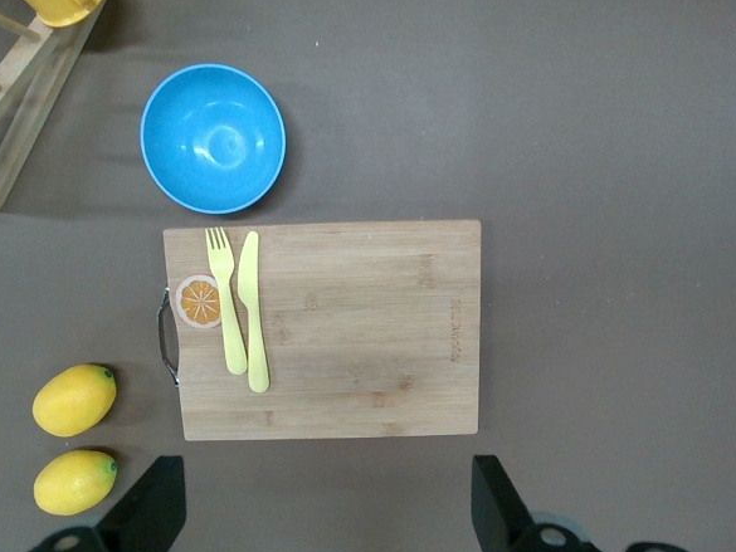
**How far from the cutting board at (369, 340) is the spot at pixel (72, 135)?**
377 mm.

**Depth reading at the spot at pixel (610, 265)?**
526 mm.

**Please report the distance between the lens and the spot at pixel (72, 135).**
499 mm.

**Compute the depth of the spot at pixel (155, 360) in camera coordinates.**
538 mm.

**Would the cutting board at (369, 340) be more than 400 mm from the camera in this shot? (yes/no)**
Yes.

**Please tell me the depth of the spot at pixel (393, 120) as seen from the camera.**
500 mm.

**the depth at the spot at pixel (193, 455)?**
556 mm.

